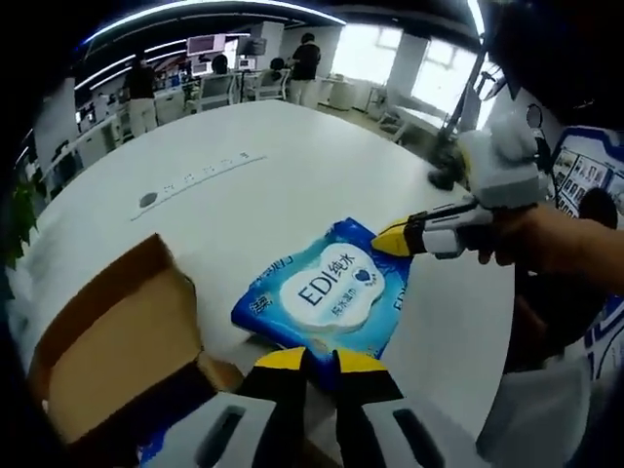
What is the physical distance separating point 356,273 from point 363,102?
4.606 m

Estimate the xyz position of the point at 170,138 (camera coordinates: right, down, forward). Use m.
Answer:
(-0.455, -0.343, 0.416)

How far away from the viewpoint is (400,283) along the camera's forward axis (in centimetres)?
19.3

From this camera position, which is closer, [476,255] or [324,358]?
[324,358]

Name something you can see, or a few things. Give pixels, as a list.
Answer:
- open cardboard shoe box (107, 346)

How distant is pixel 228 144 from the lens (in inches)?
15.73

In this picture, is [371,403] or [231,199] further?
[231,199]

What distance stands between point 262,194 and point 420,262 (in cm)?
25.6

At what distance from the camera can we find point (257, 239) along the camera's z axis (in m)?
0.244

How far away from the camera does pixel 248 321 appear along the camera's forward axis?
0.477 feet

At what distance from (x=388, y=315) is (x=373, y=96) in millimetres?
4545

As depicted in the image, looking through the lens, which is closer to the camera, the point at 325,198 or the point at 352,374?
the point at 352,374

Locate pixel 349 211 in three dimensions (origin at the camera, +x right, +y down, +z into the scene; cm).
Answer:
(4.2, -6.5, 30.8)

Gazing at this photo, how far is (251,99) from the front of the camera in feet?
6.999

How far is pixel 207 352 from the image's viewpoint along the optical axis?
153mm

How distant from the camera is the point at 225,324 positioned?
175mm

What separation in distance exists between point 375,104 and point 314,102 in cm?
133.9

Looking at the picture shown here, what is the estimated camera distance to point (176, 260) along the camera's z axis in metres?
0.203
